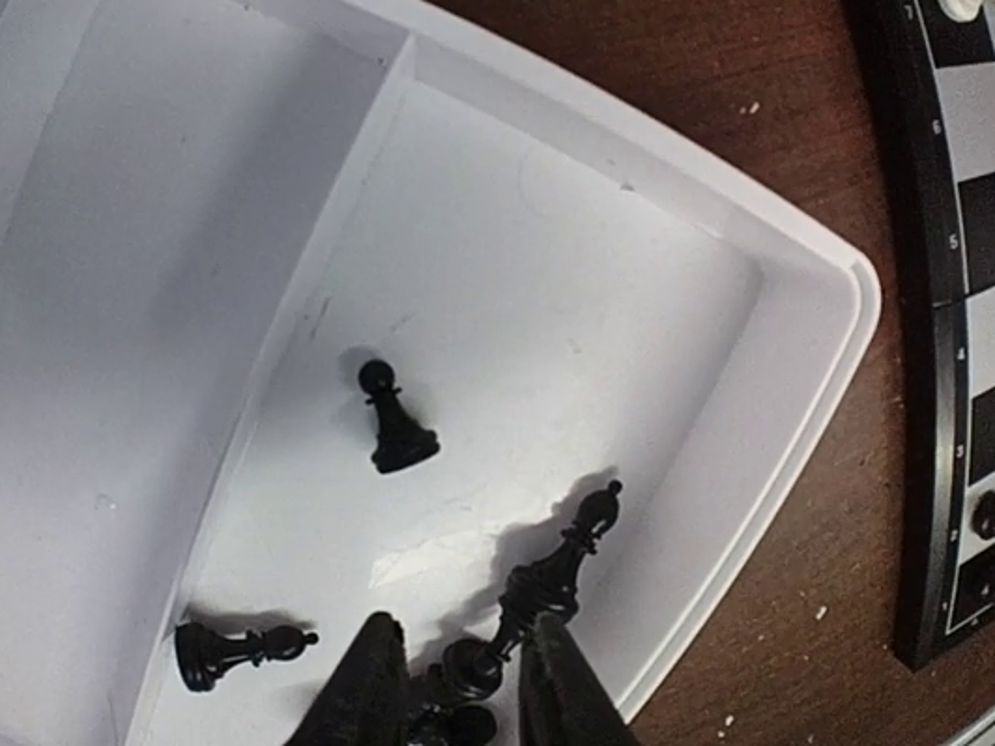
The estimated depth of the board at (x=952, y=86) from the camera is 5.1 in.
Pointing the TCP at the board means moving it in the image up.
The three-part move needed to put the fingertips on the pawn at (x=404, y=442) is 0.5 in left, 0.2 in up and 2.0 in forward.
The displacement from the fingertips to the white tray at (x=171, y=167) in the end-effector frame is 2.6 in left, 2.5 in up and 2.8 in forward.
The side-to-side move that centers the gripper on the board is 5.3 in right.
